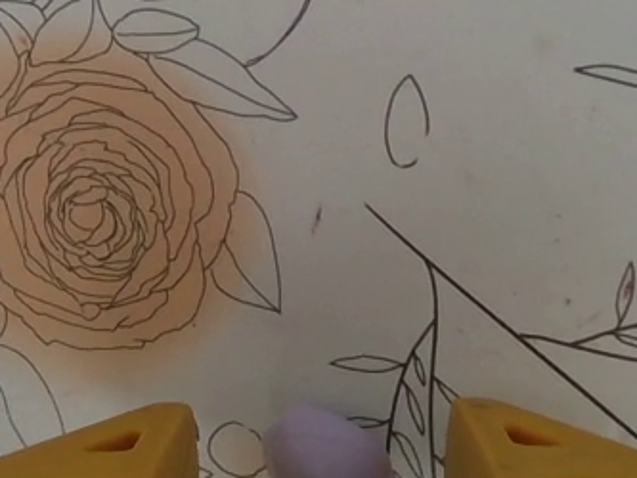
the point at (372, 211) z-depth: 0.092 meters
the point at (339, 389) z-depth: 0.099 meters
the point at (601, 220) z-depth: 0.087 meters
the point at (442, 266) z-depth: 0.092 meters
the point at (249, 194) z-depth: 0.094 meters
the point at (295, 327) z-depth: 0.098 meters
